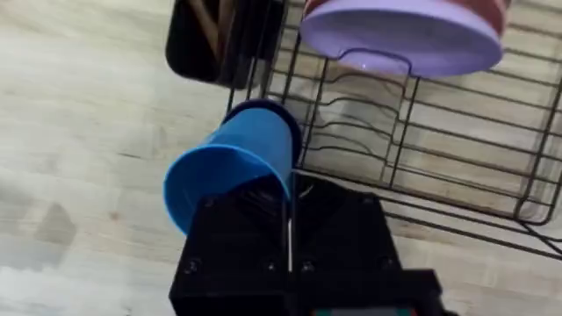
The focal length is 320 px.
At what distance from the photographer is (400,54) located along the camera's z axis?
35.1 centimetres

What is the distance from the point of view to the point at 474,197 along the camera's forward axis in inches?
15.79

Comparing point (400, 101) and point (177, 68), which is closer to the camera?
point (177, 68)

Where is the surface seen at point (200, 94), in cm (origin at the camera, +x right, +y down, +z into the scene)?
(-10.7, -7.5, 40.8)

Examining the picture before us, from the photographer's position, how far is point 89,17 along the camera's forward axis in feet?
1.336

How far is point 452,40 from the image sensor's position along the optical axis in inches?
11.68

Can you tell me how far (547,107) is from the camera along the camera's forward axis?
0.387 metres

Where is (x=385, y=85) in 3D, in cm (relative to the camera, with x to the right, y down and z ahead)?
(12.3, -8.3, 39.4)

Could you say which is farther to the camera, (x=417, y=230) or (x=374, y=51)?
(x=417, y=230)

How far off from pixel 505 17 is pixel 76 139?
48.5 centimetres

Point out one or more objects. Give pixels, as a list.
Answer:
- blue cup (234, 167)

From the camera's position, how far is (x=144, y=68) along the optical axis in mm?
409

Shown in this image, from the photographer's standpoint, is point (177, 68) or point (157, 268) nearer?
point (177, 68)

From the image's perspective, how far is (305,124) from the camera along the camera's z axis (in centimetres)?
40.3

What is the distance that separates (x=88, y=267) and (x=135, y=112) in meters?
0.222

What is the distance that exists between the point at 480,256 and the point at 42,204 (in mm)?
580

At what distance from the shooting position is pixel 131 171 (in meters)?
0.421

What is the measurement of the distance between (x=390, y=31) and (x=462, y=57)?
7.4 centimetres
